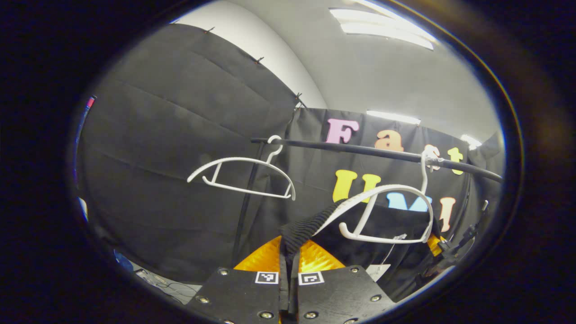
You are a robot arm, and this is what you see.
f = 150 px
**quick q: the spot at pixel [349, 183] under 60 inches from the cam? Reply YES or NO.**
YES

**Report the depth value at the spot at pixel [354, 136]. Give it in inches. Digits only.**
44.1

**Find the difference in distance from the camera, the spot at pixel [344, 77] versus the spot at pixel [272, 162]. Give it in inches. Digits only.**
32.9

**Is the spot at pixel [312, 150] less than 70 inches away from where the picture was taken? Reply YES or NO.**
YES

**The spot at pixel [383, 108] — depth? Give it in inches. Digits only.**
93.2

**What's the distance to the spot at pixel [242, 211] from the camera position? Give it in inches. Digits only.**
19.3

